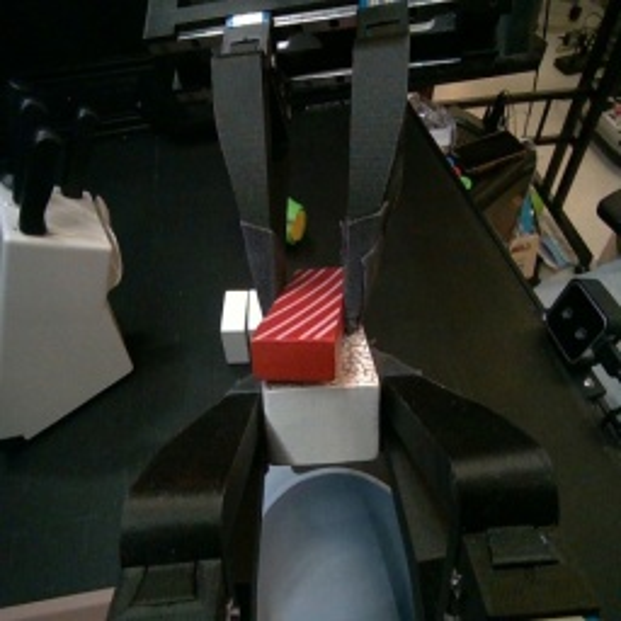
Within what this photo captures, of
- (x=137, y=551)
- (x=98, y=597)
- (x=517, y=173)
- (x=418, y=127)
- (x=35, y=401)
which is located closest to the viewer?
(x=137, y=551)

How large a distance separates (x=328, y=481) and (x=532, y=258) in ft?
5.37

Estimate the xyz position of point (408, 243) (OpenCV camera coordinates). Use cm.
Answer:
(11.5, -6.2, 45.1)

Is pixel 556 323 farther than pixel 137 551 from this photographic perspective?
Yes

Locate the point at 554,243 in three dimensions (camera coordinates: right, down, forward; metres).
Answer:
(1.086, -0.236, 1.688)

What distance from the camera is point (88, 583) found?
264 millimetres

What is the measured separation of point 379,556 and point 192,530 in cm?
21.4

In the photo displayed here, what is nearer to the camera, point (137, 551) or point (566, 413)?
point (137, 551)

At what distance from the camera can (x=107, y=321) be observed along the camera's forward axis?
1.028ft

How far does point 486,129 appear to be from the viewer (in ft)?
3.17

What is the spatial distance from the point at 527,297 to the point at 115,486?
41.6 centimetres

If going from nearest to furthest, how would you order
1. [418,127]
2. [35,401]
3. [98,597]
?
[98,597] < [35,401] < [418,127]

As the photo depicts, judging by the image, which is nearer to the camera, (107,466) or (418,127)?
(107,466)

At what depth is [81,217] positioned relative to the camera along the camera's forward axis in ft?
0.97

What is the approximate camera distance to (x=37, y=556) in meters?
0.27

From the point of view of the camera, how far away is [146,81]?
587mm

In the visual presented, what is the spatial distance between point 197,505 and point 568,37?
3.87 m

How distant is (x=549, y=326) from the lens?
36.2 centimetres

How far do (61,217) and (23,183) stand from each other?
3.7cm

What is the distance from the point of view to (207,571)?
0.07 meters

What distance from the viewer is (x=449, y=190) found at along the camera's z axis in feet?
1.66

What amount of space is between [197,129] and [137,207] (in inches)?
5.98

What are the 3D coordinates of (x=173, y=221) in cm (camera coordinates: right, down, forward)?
(-17.4, -8.7, 47.6)
